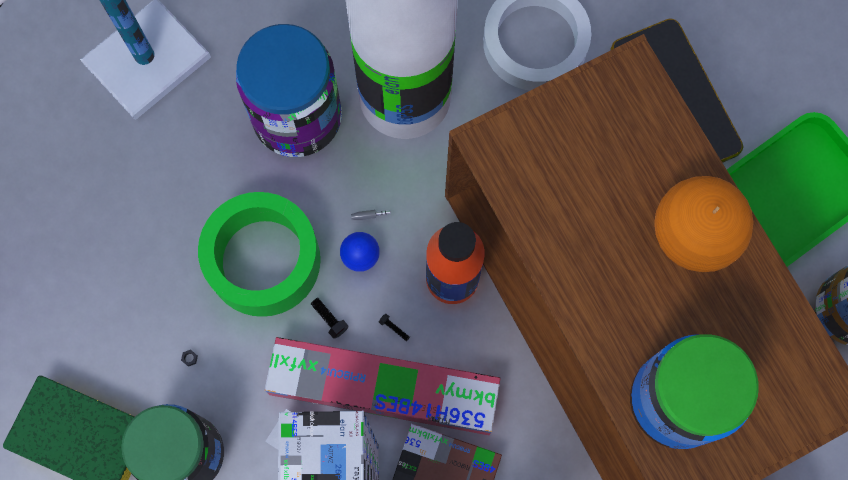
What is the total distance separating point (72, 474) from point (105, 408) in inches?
2.41

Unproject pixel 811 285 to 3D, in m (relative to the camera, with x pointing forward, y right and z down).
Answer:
(1.085, 0.356, 0.042)

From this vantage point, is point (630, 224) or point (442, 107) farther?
point (442, 107)

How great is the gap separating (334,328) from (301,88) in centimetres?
21.7

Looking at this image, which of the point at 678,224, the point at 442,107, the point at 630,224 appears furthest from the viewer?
the point at 442,107

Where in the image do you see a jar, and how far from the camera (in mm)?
(289, 90), 997 mm

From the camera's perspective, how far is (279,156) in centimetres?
111.4

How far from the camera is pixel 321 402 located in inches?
40.75

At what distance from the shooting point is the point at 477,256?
0.973 meters

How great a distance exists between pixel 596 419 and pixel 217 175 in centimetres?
41.6

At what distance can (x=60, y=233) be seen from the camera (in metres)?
1.095

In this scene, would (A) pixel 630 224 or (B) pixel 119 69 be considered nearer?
(A) pixel 630 224

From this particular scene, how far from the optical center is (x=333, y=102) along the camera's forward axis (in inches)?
41.22

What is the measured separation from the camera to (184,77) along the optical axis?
112.7cm

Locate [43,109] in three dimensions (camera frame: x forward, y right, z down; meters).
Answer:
(1.124, -0.363, -0.124)

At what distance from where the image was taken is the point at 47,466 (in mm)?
1010

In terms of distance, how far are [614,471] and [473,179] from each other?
0.950ft

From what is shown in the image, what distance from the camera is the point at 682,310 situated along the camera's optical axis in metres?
0.893
